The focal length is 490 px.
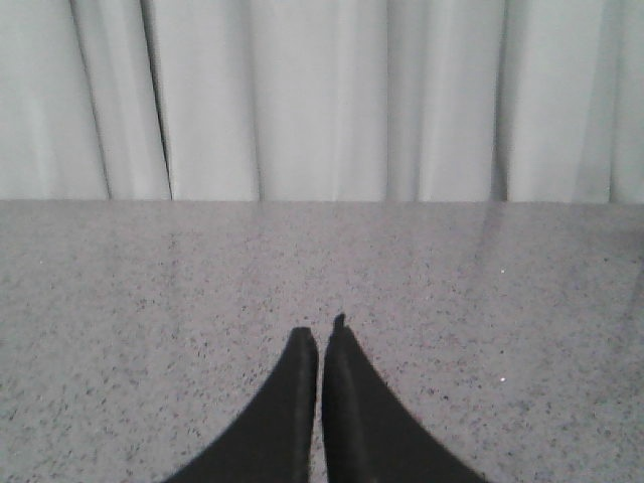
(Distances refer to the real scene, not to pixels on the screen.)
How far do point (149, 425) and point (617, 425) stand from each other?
0.820 feet

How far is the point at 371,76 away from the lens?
22.12 inches

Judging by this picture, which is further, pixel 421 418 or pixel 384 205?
pixel 384 205

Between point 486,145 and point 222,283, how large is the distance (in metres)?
0.38

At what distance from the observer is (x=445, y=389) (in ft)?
0.96

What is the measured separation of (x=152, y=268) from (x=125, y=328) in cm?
9.6

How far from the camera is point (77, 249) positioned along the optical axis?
0.47 meters

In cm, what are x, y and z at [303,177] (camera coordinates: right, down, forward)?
(-2.5, -5.6, 63.0)

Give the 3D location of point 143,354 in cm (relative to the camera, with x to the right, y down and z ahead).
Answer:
(-11.5, 8.5, 32.1)

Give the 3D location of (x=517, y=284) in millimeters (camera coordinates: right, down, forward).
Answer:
(165, 53, 422)

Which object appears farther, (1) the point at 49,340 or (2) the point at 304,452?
(1) the point at 49,340

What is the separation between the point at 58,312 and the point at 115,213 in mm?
212

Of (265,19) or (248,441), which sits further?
(265,19)

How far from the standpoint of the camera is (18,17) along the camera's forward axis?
531mm

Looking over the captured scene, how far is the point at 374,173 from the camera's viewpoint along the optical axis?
2.004 feet

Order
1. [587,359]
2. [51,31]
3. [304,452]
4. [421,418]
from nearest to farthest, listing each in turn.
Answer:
[304,452]
[421,418]
[587,359]
[51,31]

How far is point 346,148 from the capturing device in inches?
23.25

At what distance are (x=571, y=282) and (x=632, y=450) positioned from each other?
0.635ft

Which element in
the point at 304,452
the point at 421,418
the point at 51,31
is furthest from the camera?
the point at 51,31

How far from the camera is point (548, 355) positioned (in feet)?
1.07

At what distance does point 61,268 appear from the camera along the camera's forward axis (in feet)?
1.43

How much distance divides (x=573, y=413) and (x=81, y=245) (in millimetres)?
432

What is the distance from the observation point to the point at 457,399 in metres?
0.29
